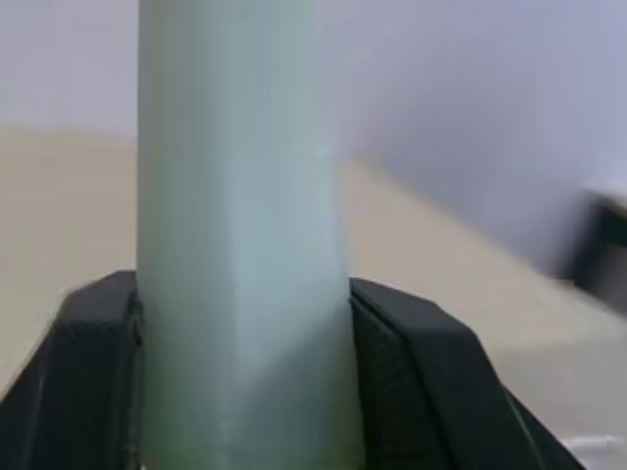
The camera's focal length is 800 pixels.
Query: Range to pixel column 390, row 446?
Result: 7.9 cm
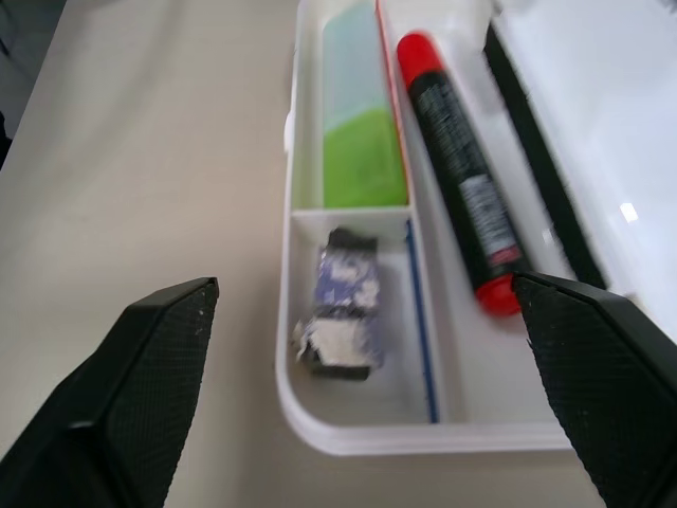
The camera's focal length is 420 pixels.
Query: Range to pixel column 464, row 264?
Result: 13.1 cm
